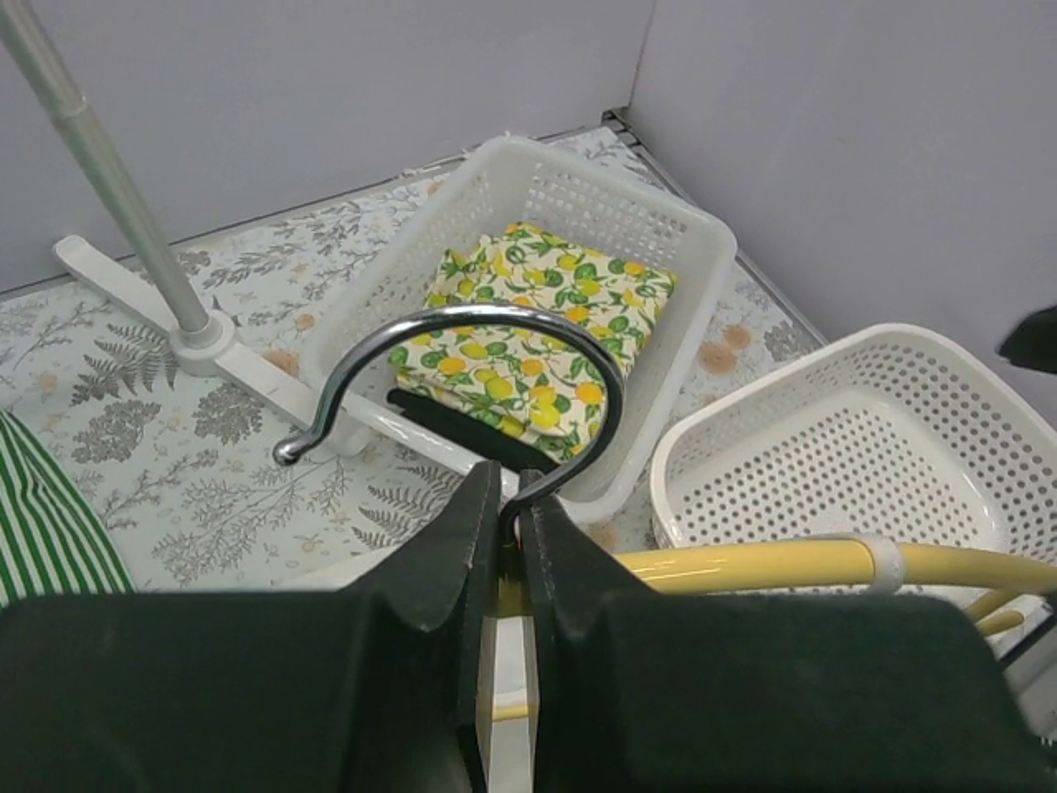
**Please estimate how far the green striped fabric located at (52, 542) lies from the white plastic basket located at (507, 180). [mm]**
498

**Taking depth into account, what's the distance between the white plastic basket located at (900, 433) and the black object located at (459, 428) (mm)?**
432

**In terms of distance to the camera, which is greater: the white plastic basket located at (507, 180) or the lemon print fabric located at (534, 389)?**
white plastic basket

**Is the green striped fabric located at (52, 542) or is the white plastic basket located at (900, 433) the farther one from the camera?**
white plastic basket

